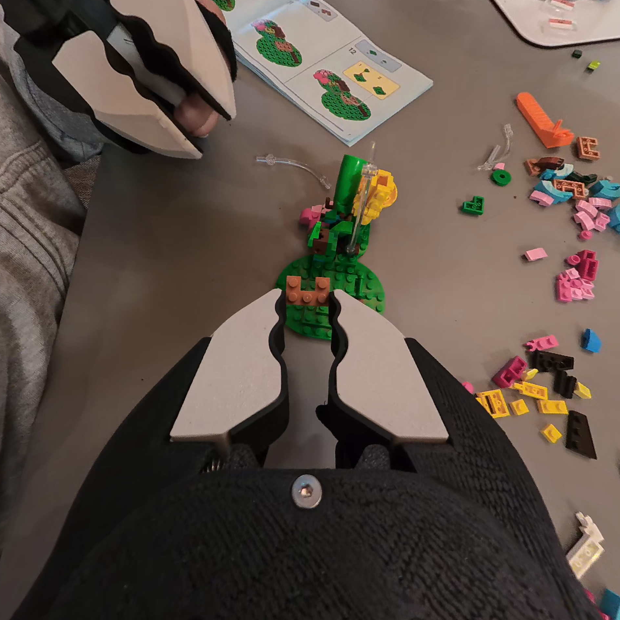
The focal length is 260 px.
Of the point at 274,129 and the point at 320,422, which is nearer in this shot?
the point at 320,422

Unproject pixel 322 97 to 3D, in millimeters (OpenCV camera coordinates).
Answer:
(12, -207, 257)

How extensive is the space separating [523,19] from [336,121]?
27.7 cm

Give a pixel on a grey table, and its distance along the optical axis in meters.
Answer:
(166,233), 0.205 meters

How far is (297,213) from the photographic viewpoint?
215 millimetres

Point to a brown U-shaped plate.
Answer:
(307, 290)

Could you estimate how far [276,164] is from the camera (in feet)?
0.76

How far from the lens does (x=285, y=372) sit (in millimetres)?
81

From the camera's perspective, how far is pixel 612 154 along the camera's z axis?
24.7cm

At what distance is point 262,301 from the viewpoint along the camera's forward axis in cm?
11.4

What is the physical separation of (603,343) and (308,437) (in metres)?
0.22

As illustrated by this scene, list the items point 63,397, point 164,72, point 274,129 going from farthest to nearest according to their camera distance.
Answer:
point 274,129 → point 63,397 → point 164,72

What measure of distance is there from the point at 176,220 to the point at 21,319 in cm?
11.3

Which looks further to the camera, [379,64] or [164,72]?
[379,64]

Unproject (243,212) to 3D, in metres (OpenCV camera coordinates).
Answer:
(-0.055, -0.079, 0.214)

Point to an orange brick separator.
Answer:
(542, 121)

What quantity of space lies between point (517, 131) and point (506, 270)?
0.16m

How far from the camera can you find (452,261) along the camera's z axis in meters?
0.21

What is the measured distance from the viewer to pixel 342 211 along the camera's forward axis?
0.613ft

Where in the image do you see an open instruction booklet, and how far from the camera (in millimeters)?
(335, 63), 273 millimeters

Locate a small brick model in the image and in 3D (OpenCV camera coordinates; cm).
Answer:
[345,213], at (2.6, -6.9, 18.8)

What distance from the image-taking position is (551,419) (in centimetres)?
17.0
